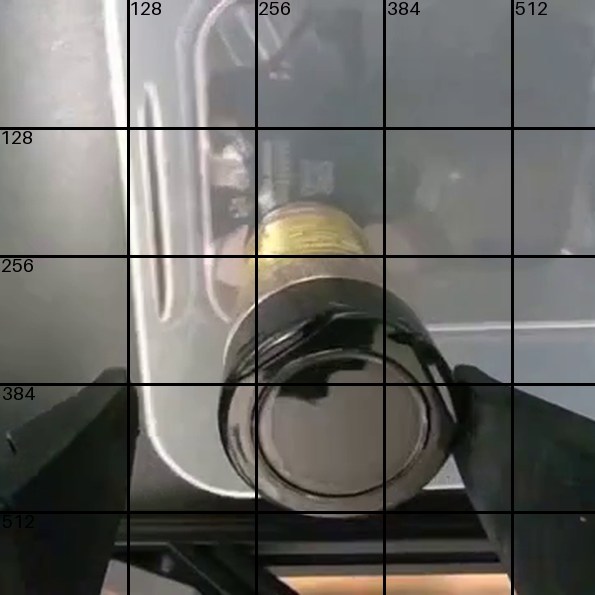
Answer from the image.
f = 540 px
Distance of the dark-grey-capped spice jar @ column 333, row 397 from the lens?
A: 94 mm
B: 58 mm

A

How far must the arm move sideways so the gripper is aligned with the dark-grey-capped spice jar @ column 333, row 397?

right 6 mm

